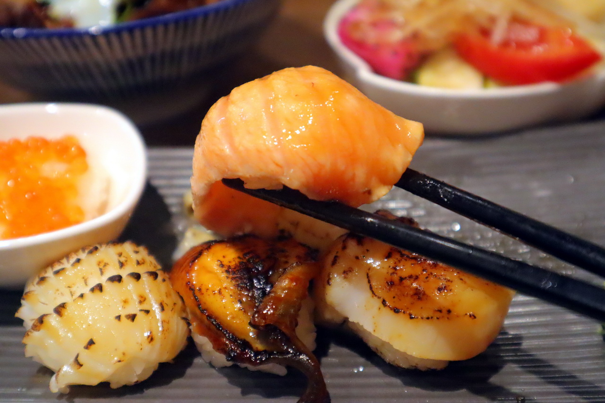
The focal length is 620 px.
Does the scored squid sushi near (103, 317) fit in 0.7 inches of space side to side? no
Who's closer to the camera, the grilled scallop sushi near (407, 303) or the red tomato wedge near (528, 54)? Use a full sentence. Looking at the grilled scallop sushi near (407, 303) and the red tomato wedge near (528, 54), what sits nearer the lens is the grilled scallop sushi.
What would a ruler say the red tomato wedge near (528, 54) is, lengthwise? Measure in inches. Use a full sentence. In the real world, the longest dimension of the red tomato wedge near (528, 54) is about 2.4 inches.
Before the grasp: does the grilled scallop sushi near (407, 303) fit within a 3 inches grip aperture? yes
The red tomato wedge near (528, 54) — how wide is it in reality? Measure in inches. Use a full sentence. The estimated width of the red tomato wedge near (528, 54) is 1.0 inches.
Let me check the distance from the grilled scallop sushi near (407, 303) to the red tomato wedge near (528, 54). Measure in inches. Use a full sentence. The straight-line distance between the grilled scallop sushi near (407, 303) and the red tomato wedge near (528, 54) is 6.0 inches.
